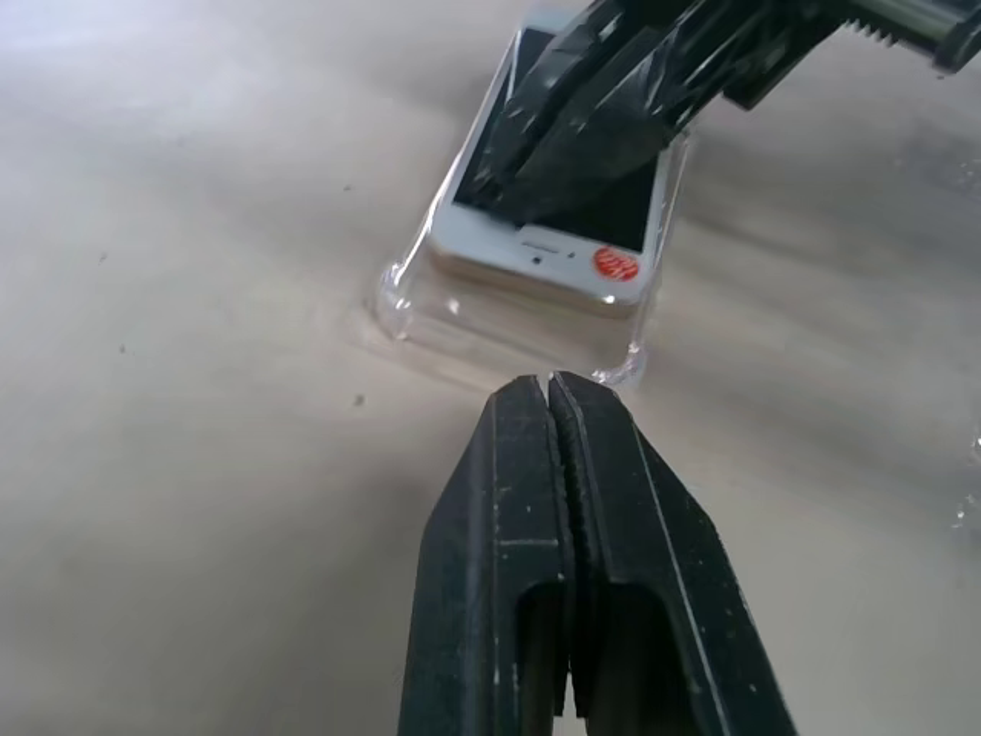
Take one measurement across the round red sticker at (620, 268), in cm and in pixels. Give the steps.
True span ≈ 1.1 cm
Opposite edges: (593, 254), (635, 276)
Span in the image = √((635 - 593)² + (276 - 254)²) = 47 px
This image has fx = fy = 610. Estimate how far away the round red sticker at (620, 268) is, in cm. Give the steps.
Distance from the camera = focal length · true span / span in the image = 610 · 1.1 / 47 = 14.3 cm
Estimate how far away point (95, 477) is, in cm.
10.6
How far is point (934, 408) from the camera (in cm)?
14.1
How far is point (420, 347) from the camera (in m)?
0.131
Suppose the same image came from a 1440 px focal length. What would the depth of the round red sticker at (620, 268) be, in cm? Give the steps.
Distance from the camera = focal length · true span / span in the image = 1440 · 1.1 / 47 = 33.7 cm
